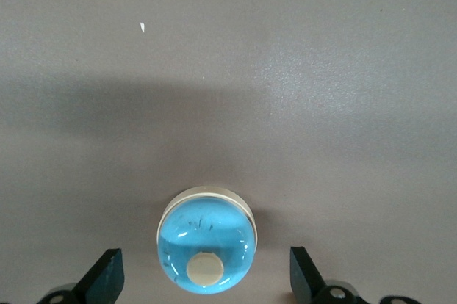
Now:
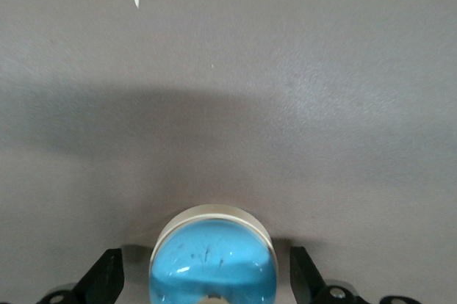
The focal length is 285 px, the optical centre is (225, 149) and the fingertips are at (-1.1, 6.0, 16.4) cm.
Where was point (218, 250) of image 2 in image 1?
[208, 219]
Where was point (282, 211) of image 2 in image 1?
[260, 191]
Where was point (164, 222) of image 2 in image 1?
[167, 201]
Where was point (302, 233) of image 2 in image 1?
[276, 208]
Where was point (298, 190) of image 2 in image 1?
[274, 174]
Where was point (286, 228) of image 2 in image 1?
[264, 204]
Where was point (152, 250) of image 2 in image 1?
[158, 222]
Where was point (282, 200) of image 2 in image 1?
[260, 182]
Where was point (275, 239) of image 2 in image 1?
[255, 213]
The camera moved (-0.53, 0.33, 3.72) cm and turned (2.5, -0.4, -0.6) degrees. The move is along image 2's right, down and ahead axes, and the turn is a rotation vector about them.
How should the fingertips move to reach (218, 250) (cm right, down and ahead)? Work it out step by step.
Same point in image 1: (208, 219)
Lens distortion: small
Without the rotation = (208, 219) rotated by (-2.5, 0.4, 0.6) degrees = (209, 232)
Parallax in y = 232 − 250 = -18 px
Pixels from centre = 232 − 149 = 83 px
Depth = (focal length × move down − pixels from centre × move ahead) ÷ parallax = (285 × 0.33 − 83 × 3.72) ÷ (-18) = (94.05 − 308.76) ÷ (-18) = -214.71 ÷ (-18) = 11.9 cm
Right of the camera = (x − centre x) × depth ÷ focal length = (218 − 225) × 11.9 ÷ 285 = -0.3 cm
Down from the camera = (y − centre y) × depth ÷ focal length = (250 − 149) × 11.9 ÷ 285 = 4.2 cm
From the fingertips = (right, down, depth) − fingertips = (-0.3, 4.2, 11.9) − (-1.1, 6.0, 16.4) = (0.8, -1.8, -4.5) cm
Between the fingers? no
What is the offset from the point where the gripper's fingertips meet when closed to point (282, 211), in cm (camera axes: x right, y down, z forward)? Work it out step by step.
Same point in image 1: (260, 191)
Lens distortion: small
Without the rotation = (260, 191) rotated by (-2.5, 0.4, 0.6) degrees = (262, 204)
Parallax in x = 262 − 282 = -20 px
Pixels from centre = 262 − 225 = 37 px
Depth = (focal length × move right − pixels from centre × move ahead) ÷ parallax = (285 × (-0.53) − 37 × 3.72) ÷ (-20) = (-151.05 − 137.64) ÷ (-20) = -288.69 ÷ (-20) = 14.4 cm
Right of the camera = (x − centre x) × depth ÷ focal length = (282 − 225) × 14.4 ÷ 285 = 2.9 cm
Down from the camera = (y − centre y) × depth ÷ focal length = (211 − 149) × 14.4 ÷ 285 = 3.1 cm
From the fingertips = (right, down, depth) − fingertips = (2.9, 3.1, 14.4) − (-1.1, 6.0, 16.4) = (4.0, -2.9, -2.0) cm
Between the fingers? no
